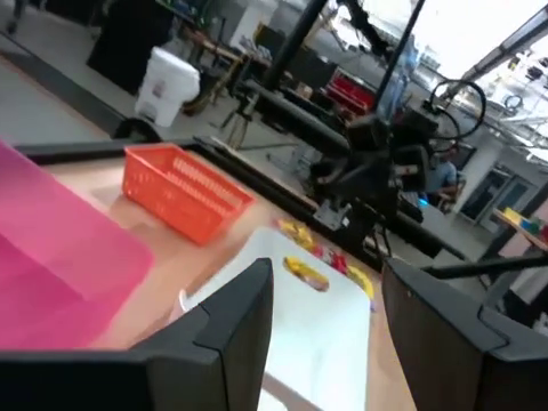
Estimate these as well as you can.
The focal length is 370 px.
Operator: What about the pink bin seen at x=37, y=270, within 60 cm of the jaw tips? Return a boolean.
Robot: true
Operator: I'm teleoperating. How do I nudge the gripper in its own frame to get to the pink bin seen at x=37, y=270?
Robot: 21.8 cm left, 9.1 cm down, 16.1 cm forward
